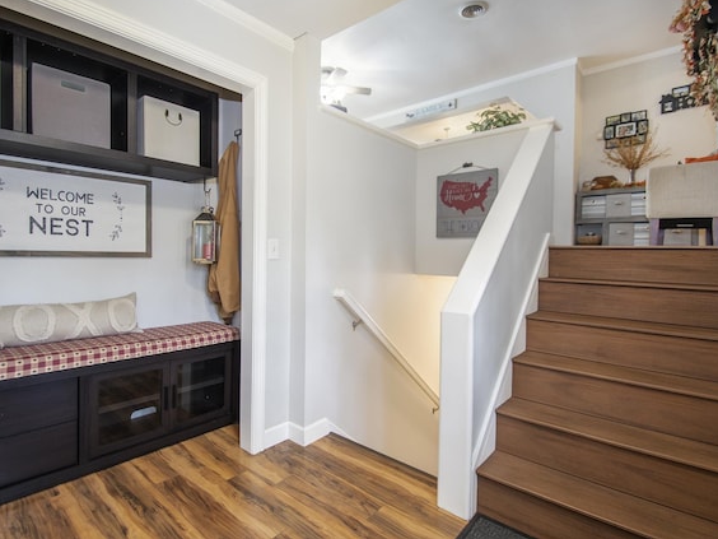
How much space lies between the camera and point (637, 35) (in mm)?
3611

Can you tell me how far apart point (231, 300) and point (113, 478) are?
1158 mm

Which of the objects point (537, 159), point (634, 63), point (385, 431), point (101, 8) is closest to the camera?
point (101, 8)

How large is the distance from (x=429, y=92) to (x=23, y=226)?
4249 mm

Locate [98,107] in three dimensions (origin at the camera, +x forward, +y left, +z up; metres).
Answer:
(2.09, 1.42, 0.88)

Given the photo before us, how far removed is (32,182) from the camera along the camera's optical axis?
6.99 ft

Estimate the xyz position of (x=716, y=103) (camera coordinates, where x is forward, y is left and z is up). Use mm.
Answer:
(2615, -2306, 1071)

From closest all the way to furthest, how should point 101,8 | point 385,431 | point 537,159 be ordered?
point 101,8 → point 537,159 → point 385,431

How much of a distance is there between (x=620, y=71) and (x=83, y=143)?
4834 mm

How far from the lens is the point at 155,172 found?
2510mm

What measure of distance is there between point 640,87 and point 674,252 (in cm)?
272

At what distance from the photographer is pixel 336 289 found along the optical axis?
2.53m

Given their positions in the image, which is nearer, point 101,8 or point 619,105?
point 101,8

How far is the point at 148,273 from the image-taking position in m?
2.62

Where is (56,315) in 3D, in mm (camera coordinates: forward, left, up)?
(2104, 1664, -252)

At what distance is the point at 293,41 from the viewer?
7.85 feet

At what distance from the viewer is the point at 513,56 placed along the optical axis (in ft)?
12.9

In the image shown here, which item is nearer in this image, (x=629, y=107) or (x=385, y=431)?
(x=385, y=431)

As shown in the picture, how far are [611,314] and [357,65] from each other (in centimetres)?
329

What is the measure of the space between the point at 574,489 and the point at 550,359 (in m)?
0.64

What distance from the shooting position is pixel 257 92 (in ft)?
7.27

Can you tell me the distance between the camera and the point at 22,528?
62.1 inches

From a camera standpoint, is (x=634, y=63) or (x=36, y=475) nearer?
(x=36, y=475)
